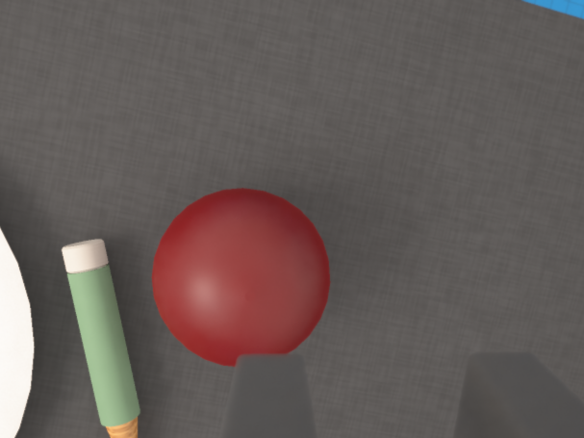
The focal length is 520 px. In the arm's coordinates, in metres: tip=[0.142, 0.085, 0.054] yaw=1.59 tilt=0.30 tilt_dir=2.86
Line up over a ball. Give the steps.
Ball: pixel (241, 275)
Going straight down, the gripper lands at: (271, 265)
Error right in the picture: about -0.011 m
Error up in the picture: about -0.004 m
Picture right, in the arm's axes = (cos(yaw), sin(yaw)) = (cos(1.59), sin(1.59)) = (-0.019, 1.000)
Picture up, in the arm's axes = (-sin(yaw), cos(yaw)) = (-1.000, -0.019)
Move = error right * picture right + error up * picture up = -0.011 * (-0.019, 1.000) + (-0.004) * (-1.000, -0.019) = (0.004, -0.011) m
New position = tip + move = (0.142, 0.085) + (0.004, -0.011) = (0.146, 0.074) m
Distance to move = sqrt(0.004^2 + (-0.011)^2) = 0.012 m
Already lined up (within 0.02 m)? 0.012 < 0.02, so yes
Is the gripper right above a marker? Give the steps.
Marker: pixel (104, 343)
Going straight down, the gripper lands at: (271, 265)
Error right in the picture: about -0.068 m
Error up in the picture: about -0.044 m
Picture right, in the arm's axes = (cos(yaw), sin(yaw)) = (cos(1.59), sin(1.59)) = (-0.019, 1.000)
Picture up, in the arm's axes = (-sin(yaw), cos(yaw)) = (-1.000, -0.019)
Move = error right * picture right + error up * picture up = -0.068 * (-0.019, 1.000) + (-0.044) * (-1.000, -0.019) = (0.045, -0.067) m
New position = tip + move = (0.142, 0.085) + (0.045, -0.067) = (0.187, 0.018) m
Distance to move = sqrt(0.045^2 + (-0.067)^2) = 0.081 m
Lined up (within 0.02 m)? 0.081 >= 0.02, so no
